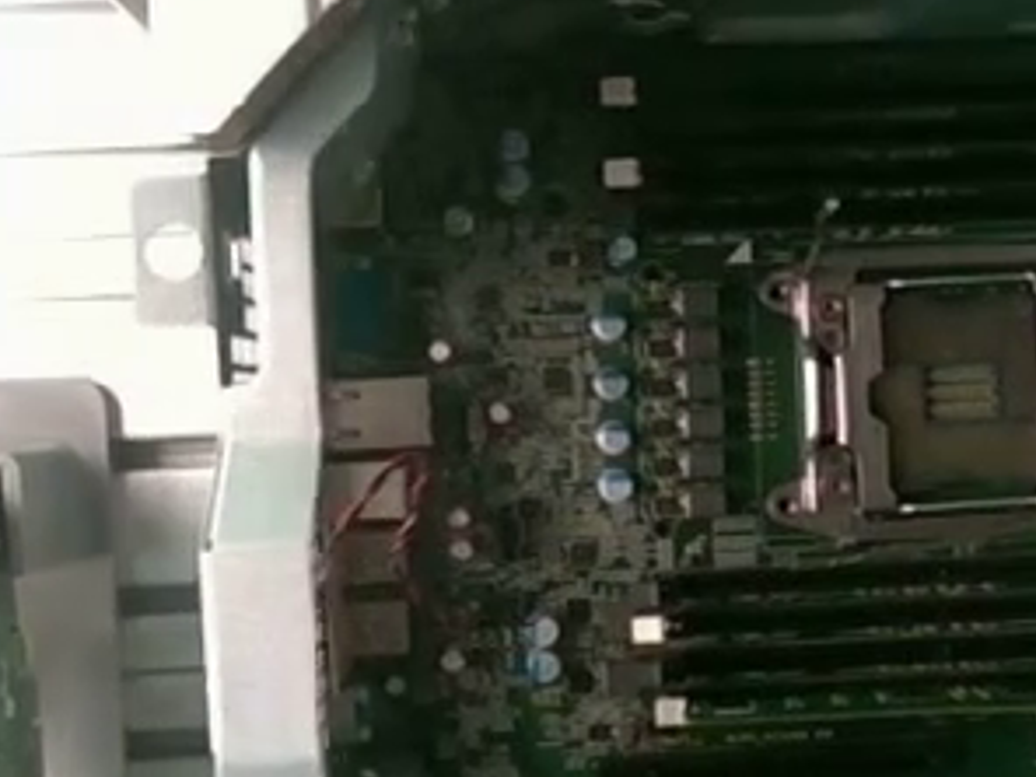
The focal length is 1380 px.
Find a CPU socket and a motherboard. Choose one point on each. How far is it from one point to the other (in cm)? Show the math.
CPU socket: at (960, 369), depth: about 35.9 cm
Motherboard: at (904, 477), depth: about 35.9 cm
Gap in the image plane: about 3.2 cm
Depth gap = 35.9 - 35.9 = 0.0 cm
Total distance = sqrt(gap in the image plane^2 + depth gap^2) = sqrt(3.2^2 + 0.0^2) = 3.2 cm
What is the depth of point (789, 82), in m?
0.35
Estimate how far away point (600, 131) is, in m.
0.35
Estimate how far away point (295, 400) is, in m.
0.22
